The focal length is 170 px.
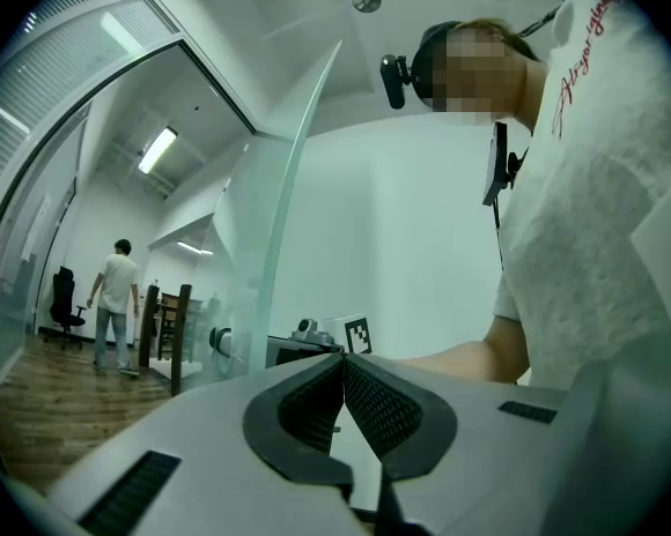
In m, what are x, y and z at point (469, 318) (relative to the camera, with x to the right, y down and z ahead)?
(0.494, 0.188, 0.535)

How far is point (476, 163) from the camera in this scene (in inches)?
27.11

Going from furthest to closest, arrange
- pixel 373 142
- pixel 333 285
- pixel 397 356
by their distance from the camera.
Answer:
pixel 373 142 > pixel 333 285 > pixel 397 356

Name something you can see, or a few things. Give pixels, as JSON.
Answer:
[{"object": "glass door", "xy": [267, 230]}]

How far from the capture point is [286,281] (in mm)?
846

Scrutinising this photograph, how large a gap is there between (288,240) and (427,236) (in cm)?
69.1

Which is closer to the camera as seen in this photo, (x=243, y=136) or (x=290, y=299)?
(x=290, y=299)

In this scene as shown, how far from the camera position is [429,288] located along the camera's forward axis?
2.049ft

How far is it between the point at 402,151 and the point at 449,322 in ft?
3.115

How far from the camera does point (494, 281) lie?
53.0cm

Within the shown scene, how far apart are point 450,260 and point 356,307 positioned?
43.0 cm

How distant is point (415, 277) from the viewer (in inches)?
25.82

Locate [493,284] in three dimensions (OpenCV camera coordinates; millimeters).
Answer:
(608, 64, 529)

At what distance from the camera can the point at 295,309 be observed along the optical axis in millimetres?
783

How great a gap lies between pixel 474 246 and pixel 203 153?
3.877m

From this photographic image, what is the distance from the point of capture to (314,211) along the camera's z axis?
935mm

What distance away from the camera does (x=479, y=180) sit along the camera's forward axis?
2.162 ft

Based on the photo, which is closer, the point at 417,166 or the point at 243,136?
the point at 417,166
